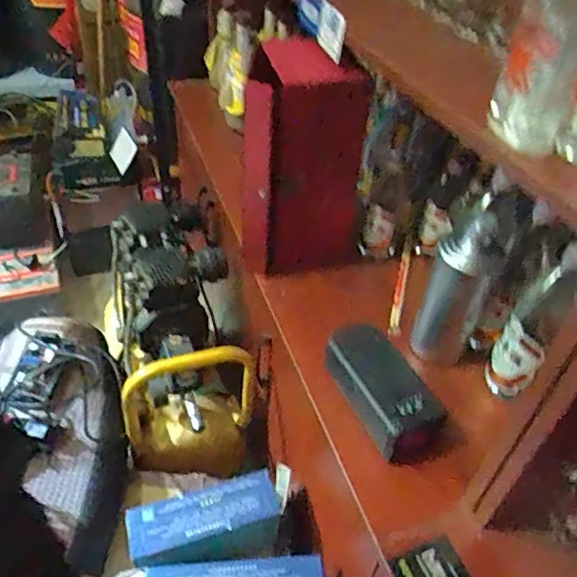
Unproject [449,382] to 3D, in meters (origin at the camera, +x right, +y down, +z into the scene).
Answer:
(0.214, 0.125, 0.712)

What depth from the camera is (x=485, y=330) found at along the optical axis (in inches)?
27.58

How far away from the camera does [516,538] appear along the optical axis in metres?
0.533

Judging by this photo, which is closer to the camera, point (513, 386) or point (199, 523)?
point (513, 386)

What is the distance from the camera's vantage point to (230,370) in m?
1.012

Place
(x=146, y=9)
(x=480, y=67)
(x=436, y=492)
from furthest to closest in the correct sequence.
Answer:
1. (x=146, y=9)
2. (x=480, y=67)
3. (x=436, y=492)

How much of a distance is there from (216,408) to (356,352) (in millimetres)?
474

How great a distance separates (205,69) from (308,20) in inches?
23.96

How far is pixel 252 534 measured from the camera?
71.8 cm

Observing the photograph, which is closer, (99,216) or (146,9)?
(146,9)

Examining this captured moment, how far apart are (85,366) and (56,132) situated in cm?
96.7

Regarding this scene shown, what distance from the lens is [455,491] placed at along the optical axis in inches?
22.30

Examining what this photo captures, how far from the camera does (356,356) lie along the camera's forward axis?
0.649m

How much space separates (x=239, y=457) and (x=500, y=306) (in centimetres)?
61.7

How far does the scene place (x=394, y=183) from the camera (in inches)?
34.58

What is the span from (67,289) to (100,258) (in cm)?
21.7

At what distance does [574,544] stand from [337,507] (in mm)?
336

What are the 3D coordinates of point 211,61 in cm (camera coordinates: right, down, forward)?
(-17.6, -52.0, 123.0)

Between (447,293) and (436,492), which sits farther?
(447,293)

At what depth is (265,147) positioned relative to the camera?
0.684 m

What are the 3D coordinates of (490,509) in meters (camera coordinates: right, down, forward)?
(0.201, 0.219, 0.533)

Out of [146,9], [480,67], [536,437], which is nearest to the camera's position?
[536,437]

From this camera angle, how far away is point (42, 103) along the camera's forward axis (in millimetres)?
1829
